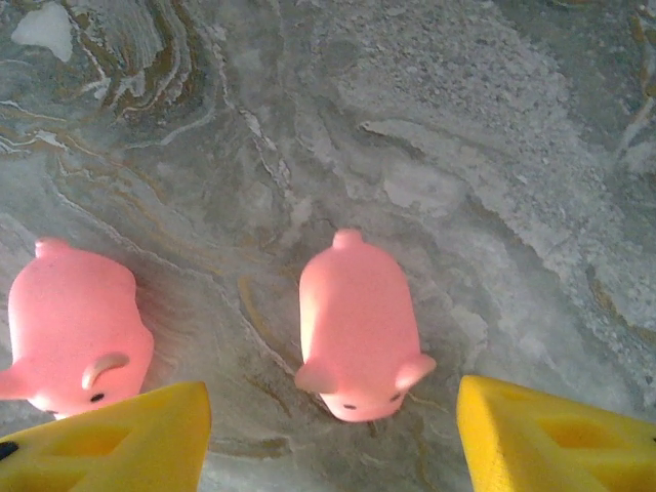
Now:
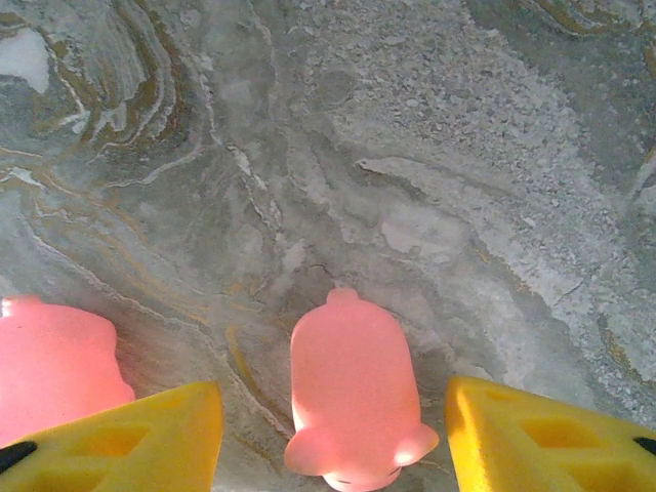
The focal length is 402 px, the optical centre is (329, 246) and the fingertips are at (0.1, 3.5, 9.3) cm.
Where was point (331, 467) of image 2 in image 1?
[338, 391]
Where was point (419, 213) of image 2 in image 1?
[419, 171]
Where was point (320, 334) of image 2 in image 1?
[327, 273]
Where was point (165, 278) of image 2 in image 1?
[181, 232]
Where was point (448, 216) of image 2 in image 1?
[446, 174]
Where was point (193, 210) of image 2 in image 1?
[207, 169]
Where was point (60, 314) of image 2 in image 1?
[86, 258]
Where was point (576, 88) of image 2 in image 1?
[566, 55]
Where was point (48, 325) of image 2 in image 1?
[75, 267]
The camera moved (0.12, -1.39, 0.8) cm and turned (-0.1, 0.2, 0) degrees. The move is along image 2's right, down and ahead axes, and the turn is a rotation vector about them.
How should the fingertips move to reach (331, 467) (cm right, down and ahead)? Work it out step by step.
In image 1: (338, 391)
Lens distortion: small
Without the rotation = (338, 391) rotated by (0.1, -0.2, 0) degrees = (337, 390)
Disparity in y = 390 - 467 = -77 px
Pixels from centre = 390 - 246 = 144 px
Depth = (focal length * move down - pixels from centre * move ahead) / disparity = (402 * (-1.39) - 144 * 0.8) / (-77) = (-558.78 - 115.2) / (-77) = -673.98 / (-77) = 8.8 cm
Right of the camera = (x - centre x) * depth / focal length = (331 - 329) * 8.8 / 402 = 0.0 cm
Down from the camera = (y - centre y) * depth / focal length = (467 - 246) * 8.8 / 402 = 4.8 cm
From the fingertips = (right, down, depth) - fingertips = (0.0, 4.8, 8.8) - (0.1, 3.5, 9.3) = (-0.1, 1.3, -0.5) cm
Would closing now pinch that exact spot? yes
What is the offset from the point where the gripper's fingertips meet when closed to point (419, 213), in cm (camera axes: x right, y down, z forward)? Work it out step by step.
In image 1: (419, 171)
Lens distortion: small
Without the rotation = (419, 171) rotated by (0.1, -0.2, 0) degrees = (418, 170)
Disparity in y = 170 - 213 = -43 px
Pixels from centre = 170 - 246 = -76 px
Depth = (focal length * move down - pixels from centre * move ahead) / disparity = (402 * (-1.39) - (-76) * 0.8) / (-43) = (-558.78 - (-60.8)) / (-43) = -497.98 / (-43) = 11.6 cm
Right of the camera = (x - centre x) * depth / focal length = (419 - 329) * 11.6 / 402 = 2.6 cm
Down from the camera = (y - centre y) * depth / focal length = (213 - 246) * 11.6 / 402 = -1.0 cm
From the fingertips = (right, down, depth) - fingertips = (2.6, -1.0, 11.6) - (0.1, 3.5, 9.3) = (2.5, -4.5, 2.3) cm
Would closing now pinch that exact spot? no
